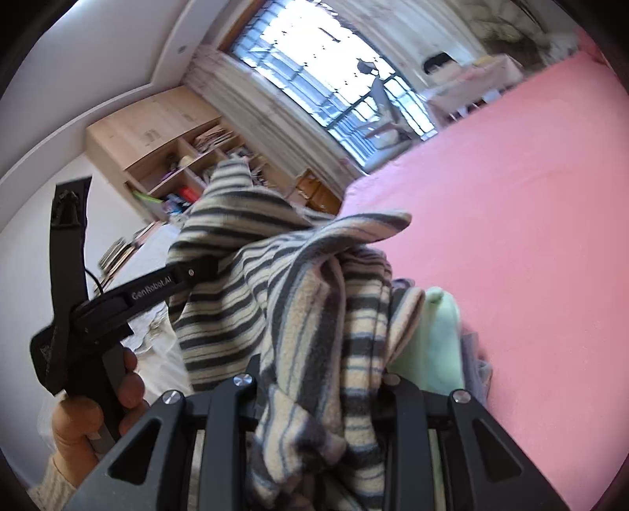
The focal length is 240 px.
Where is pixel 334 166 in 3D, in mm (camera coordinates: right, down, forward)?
(171, -942, 2033)

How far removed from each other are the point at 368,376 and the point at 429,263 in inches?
16.48

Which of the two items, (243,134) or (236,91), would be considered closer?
(236,91)

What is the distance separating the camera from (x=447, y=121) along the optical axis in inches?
38.56

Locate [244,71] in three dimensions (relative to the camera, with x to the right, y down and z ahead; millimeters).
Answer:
(-637, -1772, 1536)

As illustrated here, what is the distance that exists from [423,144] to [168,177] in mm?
1693

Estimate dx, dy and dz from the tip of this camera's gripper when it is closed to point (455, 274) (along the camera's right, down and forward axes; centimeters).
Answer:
(24.0, -2.9, 23.7)

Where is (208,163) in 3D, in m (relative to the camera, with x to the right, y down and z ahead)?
(-0.939, -0.931, 1.809)

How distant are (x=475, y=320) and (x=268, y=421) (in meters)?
0.328

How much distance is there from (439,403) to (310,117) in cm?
228.3

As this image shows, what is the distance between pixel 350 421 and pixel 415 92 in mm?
2174

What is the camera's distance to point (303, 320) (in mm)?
80

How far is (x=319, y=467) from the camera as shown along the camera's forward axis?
0.058 m

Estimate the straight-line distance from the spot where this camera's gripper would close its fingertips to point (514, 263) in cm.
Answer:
34.1

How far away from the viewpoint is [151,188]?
1.449 meters

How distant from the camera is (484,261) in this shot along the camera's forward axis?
33.0 cm

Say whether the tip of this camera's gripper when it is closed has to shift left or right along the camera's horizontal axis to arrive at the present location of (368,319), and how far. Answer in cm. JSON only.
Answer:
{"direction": "right", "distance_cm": 1.9}

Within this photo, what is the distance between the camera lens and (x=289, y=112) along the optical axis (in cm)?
178.3

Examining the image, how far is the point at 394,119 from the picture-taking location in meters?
1.300

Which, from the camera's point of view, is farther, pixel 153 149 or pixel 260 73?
pixel 260 73

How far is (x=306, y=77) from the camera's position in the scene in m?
1.669

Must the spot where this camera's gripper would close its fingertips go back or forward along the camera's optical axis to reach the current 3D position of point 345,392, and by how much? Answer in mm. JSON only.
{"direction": "back", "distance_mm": 56}

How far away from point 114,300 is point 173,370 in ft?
3.101

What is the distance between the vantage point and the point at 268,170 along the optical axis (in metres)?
2.217

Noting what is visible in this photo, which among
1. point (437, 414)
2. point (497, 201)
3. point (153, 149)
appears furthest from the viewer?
point (153, 149)

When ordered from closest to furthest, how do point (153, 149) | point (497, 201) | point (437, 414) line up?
point (437, 414), point (497, 201), point (153, 149)

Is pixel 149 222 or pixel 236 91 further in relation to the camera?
pixel 236 91
